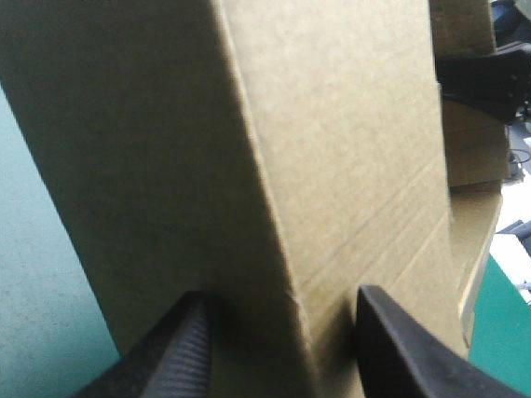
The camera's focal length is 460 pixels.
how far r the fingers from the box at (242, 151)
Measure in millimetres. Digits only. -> 50
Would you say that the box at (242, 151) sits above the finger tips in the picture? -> yes
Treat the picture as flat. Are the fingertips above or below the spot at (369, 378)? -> above
